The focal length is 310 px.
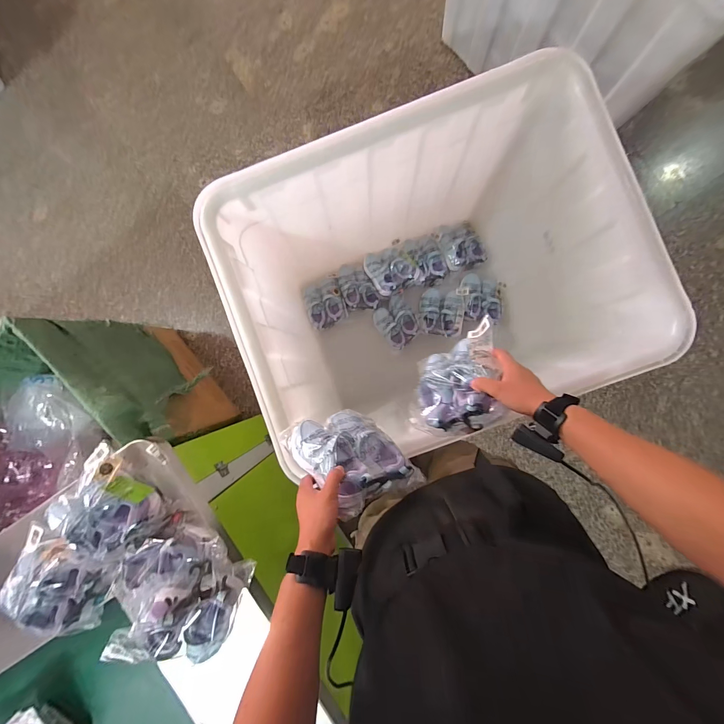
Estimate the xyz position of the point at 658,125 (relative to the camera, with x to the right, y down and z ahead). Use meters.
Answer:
(1.236, -0.986, 1.309)

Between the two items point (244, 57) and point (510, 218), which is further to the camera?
point (244, 57)

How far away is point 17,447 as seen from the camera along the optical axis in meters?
1.00

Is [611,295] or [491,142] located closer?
[611,295]

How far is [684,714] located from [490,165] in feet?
3.95

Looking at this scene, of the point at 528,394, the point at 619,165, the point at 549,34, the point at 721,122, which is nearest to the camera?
the point at 528,394

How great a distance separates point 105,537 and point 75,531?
49 mm

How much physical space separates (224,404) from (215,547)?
780 mm

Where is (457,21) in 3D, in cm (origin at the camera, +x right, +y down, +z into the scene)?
(37.6, -134.8, 124.3)

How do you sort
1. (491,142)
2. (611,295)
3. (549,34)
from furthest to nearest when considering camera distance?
(549,34), (491,142), (611,295)

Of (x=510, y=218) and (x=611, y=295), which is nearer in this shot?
(x=611, y=295)

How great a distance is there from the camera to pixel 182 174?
1420 mm

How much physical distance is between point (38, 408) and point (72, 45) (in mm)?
1822

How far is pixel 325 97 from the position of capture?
1397mm

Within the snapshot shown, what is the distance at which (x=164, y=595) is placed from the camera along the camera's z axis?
55.1cm

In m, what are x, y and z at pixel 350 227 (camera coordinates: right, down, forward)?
(-0.040, -0.466, 1.091)

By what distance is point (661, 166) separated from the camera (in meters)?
1.31

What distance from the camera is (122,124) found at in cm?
145.4

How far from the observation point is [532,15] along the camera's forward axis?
3.315 feet

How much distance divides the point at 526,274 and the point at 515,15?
2.822 ft

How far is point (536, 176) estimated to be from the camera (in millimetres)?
897

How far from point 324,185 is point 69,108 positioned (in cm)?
161.1

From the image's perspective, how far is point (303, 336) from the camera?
1195 mm
